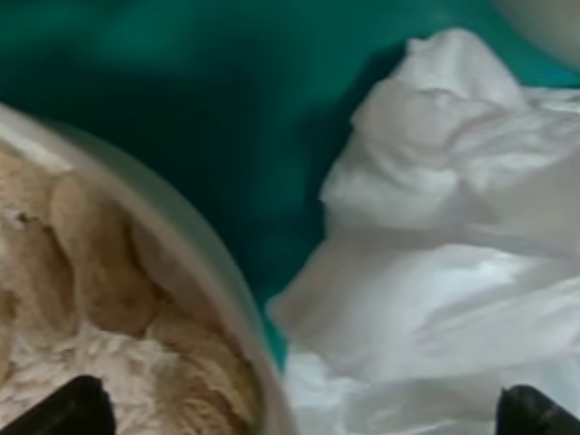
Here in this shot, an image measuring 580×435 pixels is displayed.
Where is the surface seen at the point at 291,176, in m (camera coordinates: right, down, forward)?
(0.000, -0.007, 0.119)

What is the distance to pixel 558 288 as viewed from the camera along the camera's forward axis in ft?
0.284

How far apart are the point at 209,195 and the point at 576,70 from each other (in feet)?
0.218

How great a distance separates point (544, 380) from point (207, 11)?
80mm

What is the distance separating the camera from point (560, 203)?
0.080 metres

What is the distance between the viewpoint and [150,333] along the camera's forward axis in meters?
0.118

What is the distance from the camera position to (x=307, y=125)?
117mm

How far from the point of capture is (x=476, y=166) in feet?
0.264

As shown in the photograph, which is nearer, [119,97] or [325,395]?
[325,395]

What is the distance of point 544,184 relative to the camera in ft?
0.260

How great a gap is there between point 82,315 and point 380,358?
5.5 cm

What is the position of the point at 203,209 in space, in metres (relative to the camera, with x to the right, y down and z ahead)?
(-0.016, -0.002, 0.122)

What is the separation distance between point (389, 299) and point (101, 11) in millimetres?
70

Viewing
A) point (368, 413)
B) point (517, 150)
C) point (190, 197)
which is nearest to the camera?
point (517, 150)

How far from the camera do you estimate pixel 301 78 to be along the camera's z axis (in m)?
0.115

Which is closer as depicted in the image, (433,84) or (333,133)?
(433,84)

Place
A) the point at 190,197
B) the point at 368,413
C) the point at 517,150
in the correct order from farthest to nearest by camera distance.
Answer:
the point at 190,197 > the point at 368,413 > the point at 517,150

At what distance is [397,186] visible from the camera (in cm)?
8.4

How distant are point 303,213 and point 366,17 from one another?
1.43 inches

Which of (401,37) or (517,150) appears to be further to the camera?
(401,37)

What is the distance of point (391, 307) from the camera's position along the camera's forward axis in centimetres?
9.0

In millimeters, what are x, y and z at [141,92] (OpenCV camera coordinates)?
(-26, -22, 118)

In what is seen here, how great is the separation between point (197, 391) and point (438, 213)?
2.31 inches
